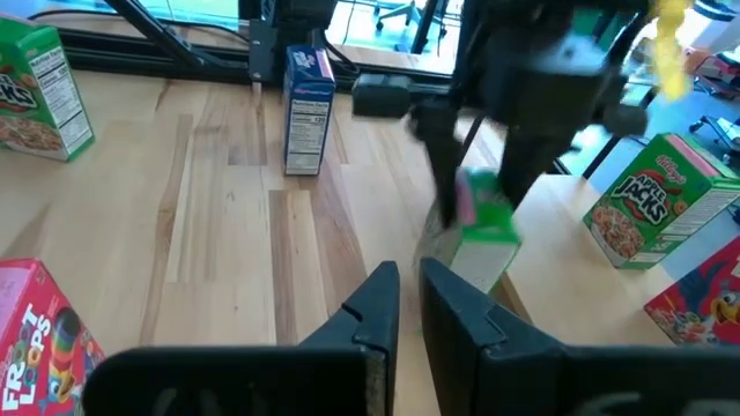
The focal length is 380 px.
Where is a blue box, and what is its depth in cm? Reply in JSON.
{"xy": [309, 84], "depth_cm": 35.4}
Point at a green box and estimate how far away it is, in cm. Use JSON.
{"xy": [44, 126], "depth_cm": 34.1}
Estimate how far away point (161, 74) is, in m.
0.510
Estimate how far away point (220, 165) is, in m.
0.419
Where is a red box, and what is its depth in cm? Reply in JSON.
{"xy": [695, 310], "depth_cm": 30.9}
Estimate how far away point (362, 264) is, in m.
0.370
